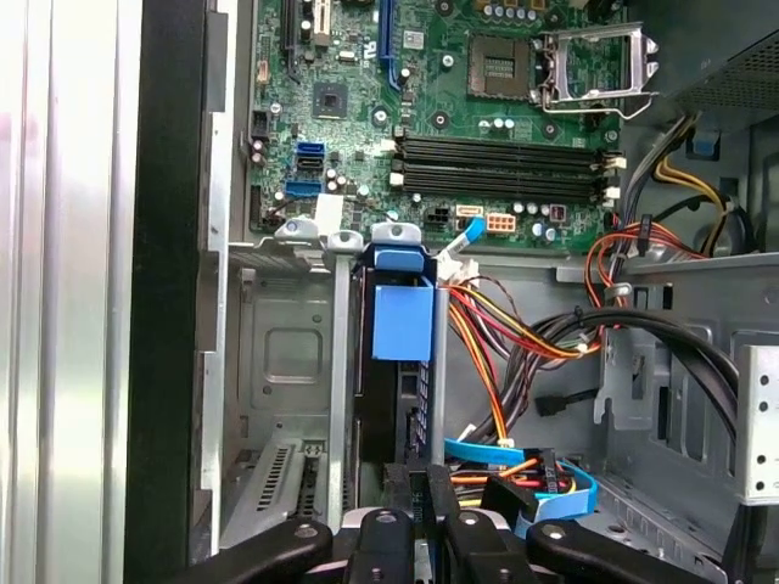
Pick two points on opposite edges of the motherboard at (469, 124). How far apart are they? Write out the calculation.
Actual size ≈ 24.3 cm
Edge pixels: (250, 122), (620, 126)
Apparent size = √((620 − 250)² + (126 − 122)²) = 370 px
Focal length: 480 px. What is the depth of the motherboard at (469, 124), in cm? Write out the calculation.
Depth = focal length × actual size ÷ apparent size = 480 × 24.3 ÷ 370 = 31.5 cm
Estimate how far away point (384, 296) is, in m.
0.168
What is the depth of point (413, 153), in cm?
30.3
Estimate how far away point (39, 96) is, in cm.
30.3
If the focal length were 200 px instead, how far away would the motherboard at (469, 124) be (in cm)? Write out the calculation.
Depth = focal length × actual size ÷ apparent size = 200 × 24.3 ÷ 370 = 13.1 cm
